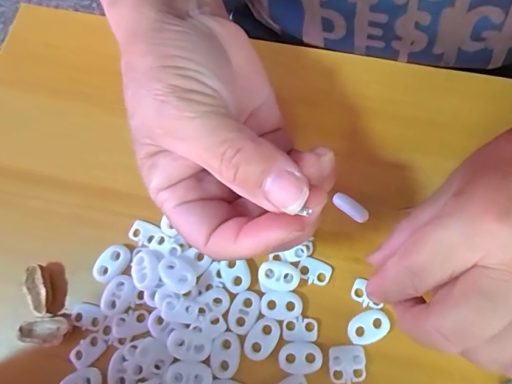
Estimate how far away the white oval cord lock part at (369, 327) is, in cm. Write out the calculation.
Endpoints: (347, 327), (390, 327)
Physical span ≈ 2.3 cm
Apparent span = 390 - 347 = 43 px
Focal length ≈ 380 px
Depth = focal length × physical span / apparent span = 380 × 2.3 / 43 = 20.3 cm
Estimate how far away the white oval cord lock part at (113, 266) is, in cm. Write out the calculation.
Endpoints: (95, 279), (127, 247)
Physical span ≈ 2.5 cm
Apparent span = √((127 - 95)² + (279 - 247)²) = 45 px
Depth = focal length × physical span / apparent span = 380 × 2.5 / 45 = 21.1 cm
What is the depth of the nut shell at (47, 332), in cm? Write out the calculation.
Endpoints: (17, 332), (71, 328)
Physical span ≈ 2.9 cm
Apparent span = √((71 - 17)² + (332 - 328)²) = 54 px
Depth = focal length × physical span / apparent span = 380 × 2.9 / 54 = 20.4 cm
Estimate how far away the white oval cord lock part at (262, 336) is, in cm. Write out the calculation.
Endpoints: (274, 319), (250, 359)
Physical span ≈ 2.4 cm
Apparent span = √((274 - 250)² + (359 - 319)²) = 47 px
Depth = focal length × physical span / apparent span = 380 × 2.4 / 47 = 19.4 cm
